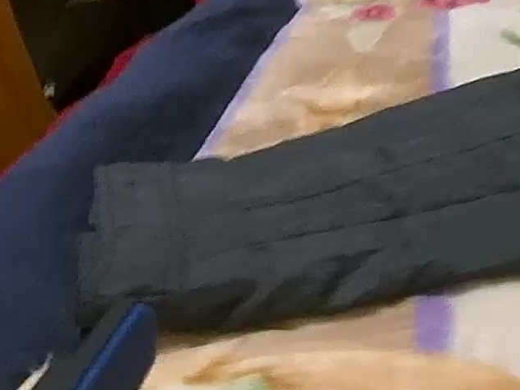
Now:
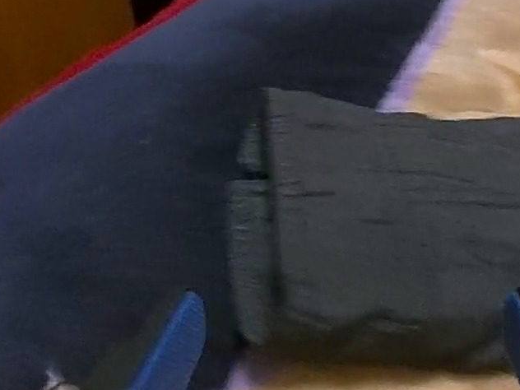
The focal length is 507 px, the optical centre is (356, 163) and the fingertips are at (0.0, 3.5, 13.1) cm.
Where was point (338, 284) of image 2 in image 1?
[131, 280]
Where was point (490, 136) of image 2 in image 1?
[268, 158]
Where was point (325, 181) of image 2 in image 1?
[129, 220]
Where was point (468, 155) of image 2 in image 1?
[243, 177]
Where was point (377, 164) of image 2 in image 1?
[167, 200]
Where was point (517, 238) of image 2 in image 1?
[265, 225]
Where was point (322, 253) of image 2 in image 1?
[124, 267]
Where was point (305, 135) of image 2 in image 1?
[120, 192]
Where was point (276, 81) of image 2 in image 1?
[114, 158]
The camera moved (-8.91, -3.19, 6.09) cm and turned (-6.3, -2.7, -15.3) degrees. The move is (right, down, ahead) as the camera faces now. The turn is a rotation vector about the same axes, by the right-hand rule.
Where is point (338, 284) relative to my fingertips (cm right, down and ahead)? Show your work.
Same point in image 1: (131, 280)
Lens distortion: too large to triangulate
Estimated depth ~ 14.1 cm
Right of the camera = (x - centre x) * depth / focal length = (338 - 356) * 14.1 / 507 = -0.5 cm
Down from the camera = (y - centre y) * depth / focal length = (284 - 163) * 14.1 / 507 = 3.4 cm
Offset = (right, down, depth) - fingertips = (-0.5, 3.4, 14.1) - (0.0, 3.5, 13.1) = (-0.5, -0.1, 1.0) cm
Would the fingertips close on that exact spot? maybe
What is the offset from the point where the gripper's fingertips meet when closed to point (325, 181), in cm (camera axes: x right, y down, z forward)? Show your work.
Same point in image 1: (129, 220)
Lens distortion: too large to triangulate
Estimated depth ~ 17.3 cm
Right of the camera = (x - centre x) * depth / focal length = (325 - 356) * 17.3 / 507 = -1.1 cm
Down from the camera = (y - centre y) * depth / focal length = (181 - 163) * 17.3 / 507 = 0.6 cm
Offset = (right, down, depth) - fingertips = (-1.1, 0.6, 17.3) - (0.0, 3.5, 13.1) = (-1.1, -2.9, 4.2) cm
Would the fingertips close on that exact spot? no
